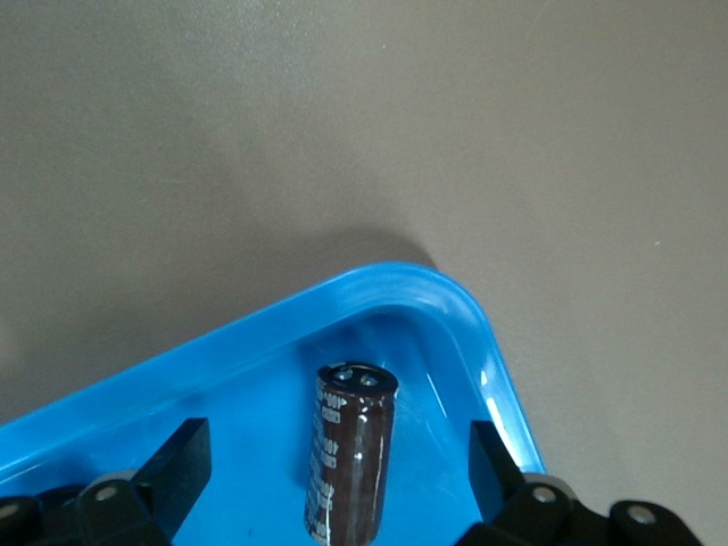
Operator: Estimate the left/right move needed to align the gripper with the black capacitor near column 355, row 393.
Robot: 0.006 meters to the right
Operator: How far must the arm move sideways so the gripper is aligned with the blue tray near column 57, row 443?
(1) 0.086 meters to the left
(2) 0.086 meters to the right
Robot: (1) 0.086 meters to the left
Operator: Does pointing the jaws straight at the blue tray near column 57, row 443 require an upward or a downward shift in the gripper camera image?
(1) up
(2) down
Robot: (1) up
